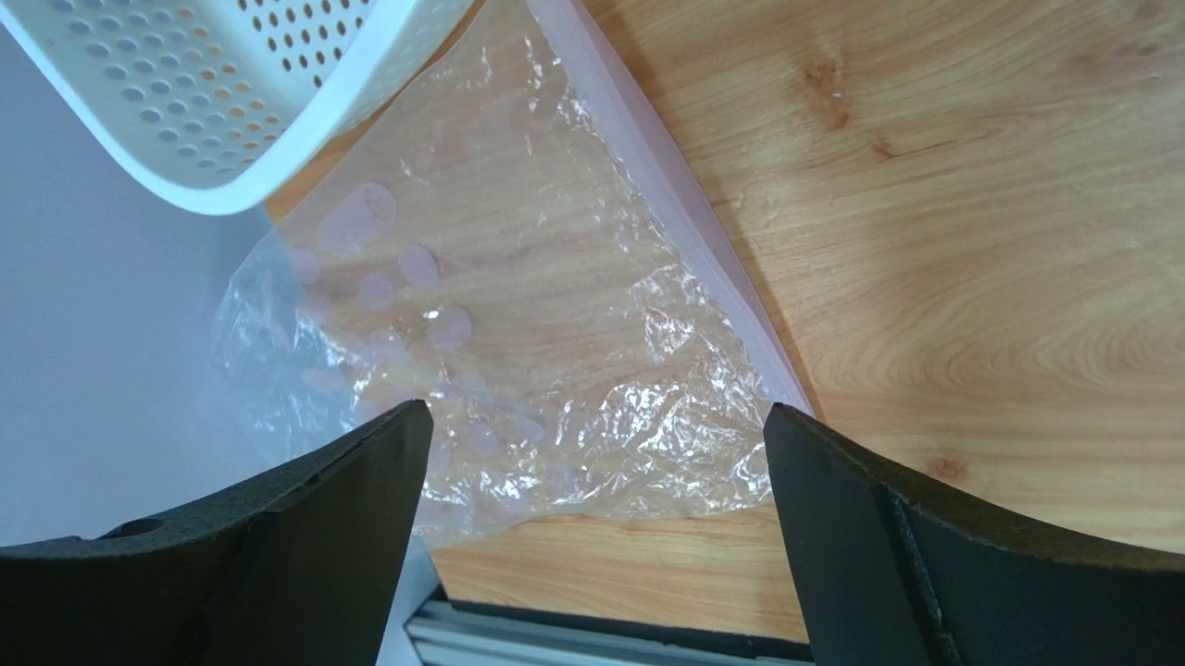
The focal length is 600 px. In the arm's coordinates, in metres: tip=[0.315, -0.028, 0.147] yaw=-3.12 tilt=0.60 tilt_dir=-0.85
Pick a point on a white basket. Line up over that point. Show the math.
White basket: at (211, 86)
Going straight down, the gripper lands at: (726, 265)
Error right in the picture ≈ -0.257 m
Error up in the picture ≈ 0.070 m
Picture right, in the arm's axes = (cos(yaw), sin(yaw)) = (cos(-3.12), sin(-3.12)) = (-1.000, -0.022)
Picture up, in the arm's axes = (-sin(yaw), cos(yaw)) = (0.022, -1.000)
Move = error right × picture right + error up × picture up = -0.257 × (-1.000, -0.022) + 0.070 × (0.022, -1.000) = (0.259, -0.064) m
Target = tip + move = (0.315, -0.028) + (0.259, -0.064) = (0.574, -0.092) m
Length of the move = √(0.259² + (-0.064)²) = 0.267 m
Lined up to begin with (within 0.02 m)? 0.267 ≥ 0.02, so no
